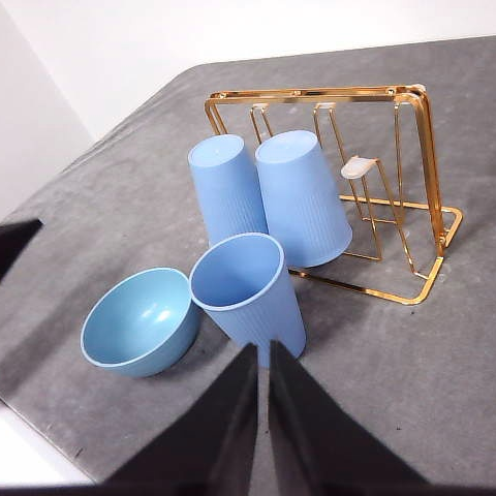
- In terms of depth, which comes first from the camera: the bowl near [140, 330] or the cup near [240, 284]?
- the cup
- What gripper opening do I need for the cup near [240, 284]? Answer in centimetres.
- roughly 7.2 cm
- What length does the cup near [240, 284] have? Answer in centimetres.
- roughly 11.8 cm
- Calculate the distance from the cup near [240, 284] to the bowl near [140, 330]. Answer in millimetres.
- roughly 146 mm
